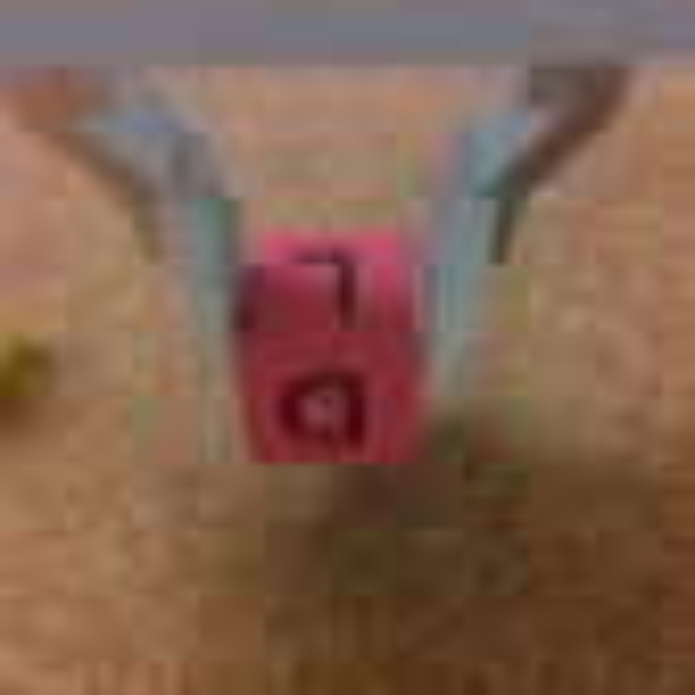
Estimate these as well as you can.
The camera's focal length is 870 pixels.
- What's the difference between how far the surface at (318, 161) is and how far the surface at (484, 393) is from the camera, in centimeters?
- 7.9 cm
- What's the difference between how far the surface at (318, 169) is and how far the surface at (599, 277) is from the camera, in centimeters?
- 4.9 cm
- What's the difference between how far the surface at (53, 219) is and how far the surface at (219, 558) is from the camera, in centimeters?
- 9.9 cm
